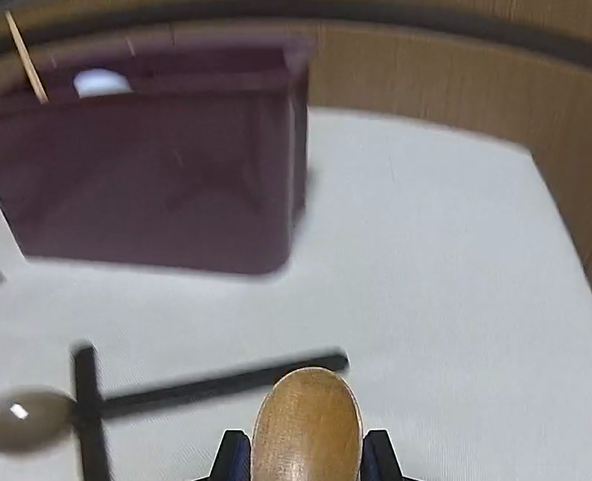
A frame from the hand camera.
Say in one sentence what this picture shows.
A wrist-camera view shows a rounded wooden object between dark gripper fingers, above a white surface with a dark purple bin and some black-handled items on it.
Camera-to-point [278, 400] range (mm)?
approximately 114 millimetres
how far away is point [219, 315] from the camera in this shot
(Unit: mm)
approximately 219 millimetres
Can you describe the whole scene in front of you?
A white surface fills most of the view, with a brown, wood-like area and a dark curved band behind it. A dark purple bin with a thin light stick and something white poking out stands at the upper left, and dark handles lie crossed near a rounded, shiny end at the lower left. At the bottom, a rounded brown wooden piece sits between two dark gripper fingers.
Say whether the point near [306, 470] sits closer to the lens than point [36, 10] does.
yes
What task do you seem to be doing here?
I seem to be handling a wooden item, perhaps to put it in the purple bin, though the photo alone doesn't make that certain.
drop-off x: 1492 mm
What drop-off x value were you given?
The drop-off x value I was given is 1492 mm.
